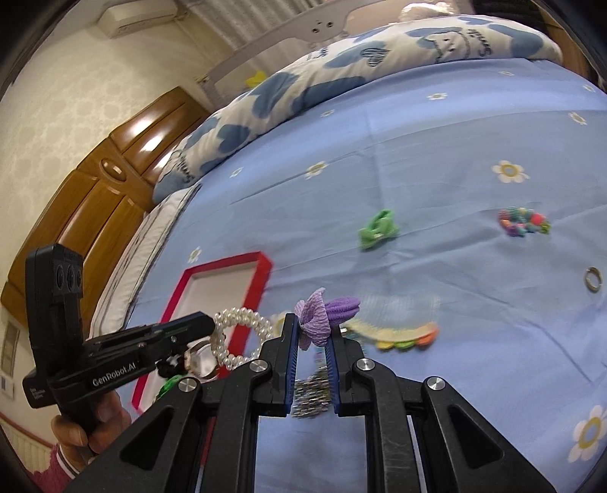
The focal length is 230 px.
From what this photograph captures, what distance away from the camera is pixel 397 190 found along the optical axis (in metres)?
0.276

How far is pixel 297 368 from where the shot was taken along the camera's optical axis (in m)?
0.207

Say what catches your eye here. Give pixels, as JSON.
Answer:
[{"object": "metal chain", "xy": [311, 394]}, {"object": "purple bow hair tie", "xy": [323, 318]}]

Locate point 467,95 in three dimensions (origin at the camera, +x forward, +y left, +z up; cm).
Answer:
(32.0, -34.3, 35.6)

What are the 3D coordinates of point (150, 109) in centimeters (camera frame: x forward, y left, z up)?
(99.9, 101.2, 96.5)

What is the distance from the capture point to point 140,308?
50.3 cm

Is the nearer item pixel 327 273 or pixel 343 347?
pixel 343 347

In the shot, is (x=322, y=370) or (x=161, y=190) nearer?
(x=322, y=370)

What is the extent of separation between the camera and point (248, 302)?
271mm

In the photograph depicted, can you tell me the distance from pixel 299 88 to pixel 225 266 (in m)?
0.655

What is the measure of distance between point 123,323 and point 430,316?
2.405ft

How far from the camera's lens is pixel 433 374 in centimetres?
14.3

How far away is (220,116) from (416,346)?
107.6 cm

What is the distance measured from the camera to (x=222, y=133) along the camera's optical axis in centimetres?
76.1

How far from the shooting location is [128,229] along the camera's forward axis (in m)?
0.873

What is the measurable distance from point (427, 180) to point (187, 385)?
31.1cm

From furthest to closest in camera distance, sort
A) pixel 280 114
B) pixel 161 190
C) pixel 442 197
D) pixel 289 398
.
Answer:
1. pixel 161 190
2. pixel 280 114
3. pixel 442 197
4. pixel 289 398

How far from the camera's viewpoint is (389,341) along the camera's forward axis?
17.3 cm
